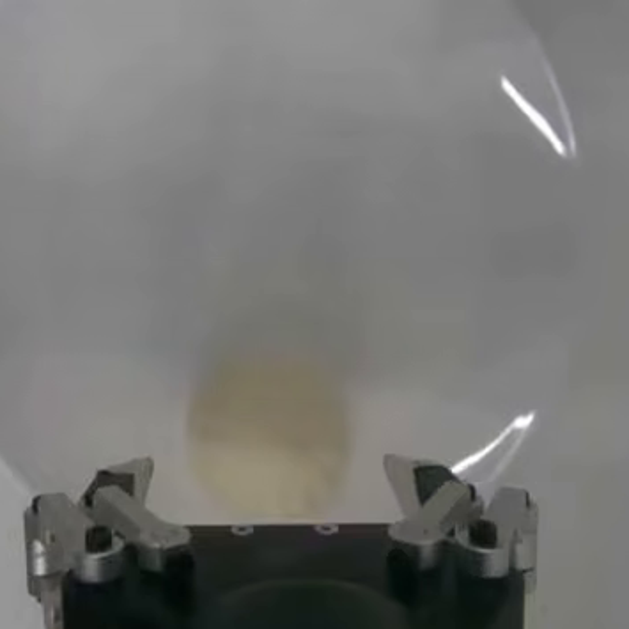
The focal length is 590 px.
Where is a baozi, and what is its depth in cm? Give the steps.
Location: (270, 429)
Edge pixels: (186, 434), (349, 434)
Apparent size = 349 - 186 = 163 px
Actual size ≈ 8.4 cm
Distance from the camera = focal length * actual size / apparent size = 590 * 8.4 / 163 = 30.4 cm
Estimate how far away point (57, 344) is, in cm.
26.5
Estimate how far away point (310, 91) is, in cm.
27.8
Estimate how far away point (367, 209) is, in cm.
29.1
